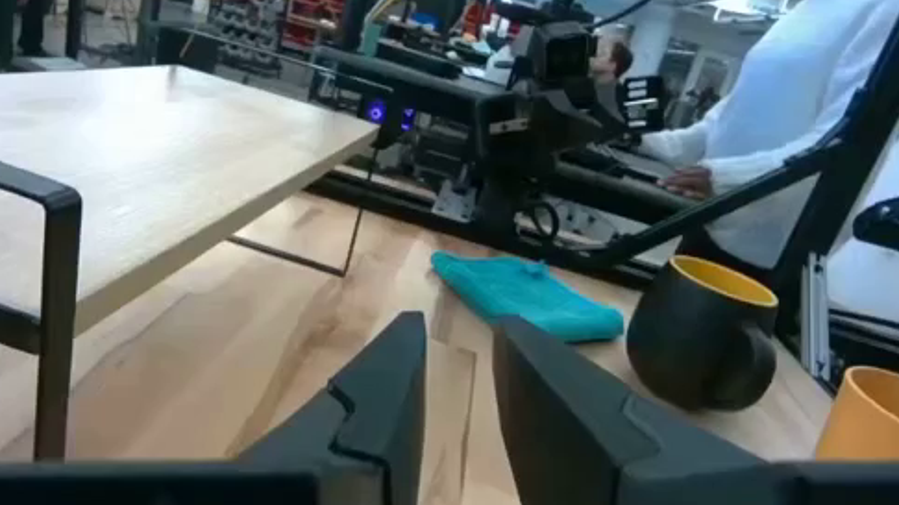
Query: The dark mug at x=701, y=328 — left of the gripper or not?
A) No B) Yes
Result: A
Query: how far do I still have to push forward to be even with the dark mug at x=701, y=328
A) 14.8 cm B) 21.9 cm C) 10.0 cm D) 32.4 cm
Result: D
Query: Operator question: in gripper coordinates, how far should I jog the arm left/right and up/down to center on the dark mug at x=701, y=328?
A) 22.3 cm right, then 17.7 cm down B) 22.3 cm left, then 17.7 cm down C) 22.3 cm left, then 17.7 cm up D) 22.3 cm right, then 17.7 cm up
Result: A
